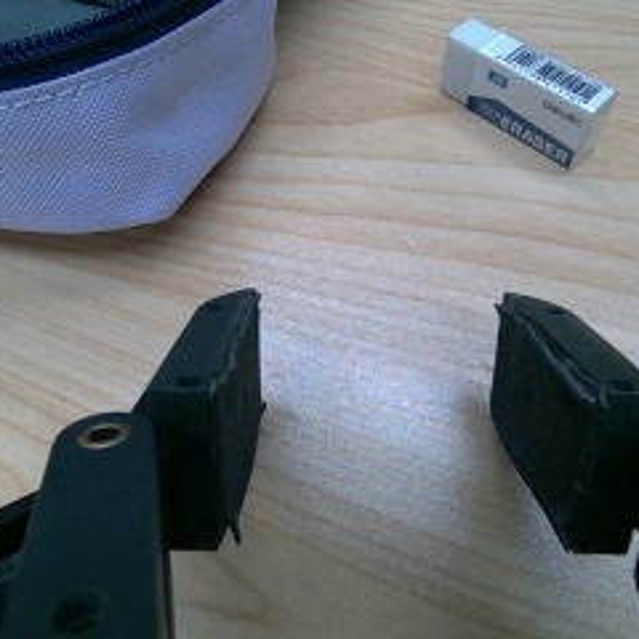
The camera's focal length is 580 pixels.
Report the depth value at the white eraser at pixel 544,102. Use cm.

The z-distance from the camera to the white eraser at pixel 544,102 is 13.7 centimetres.

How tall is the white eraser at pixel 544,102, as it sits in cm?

In this pose, the height of the white eraser at pixel 544,102 is 1.8 centimetres.

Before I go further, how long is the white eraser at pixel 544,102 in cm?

At its longest, the white eraser at pixel 544,102 measures roughly 4.4 centimetres.

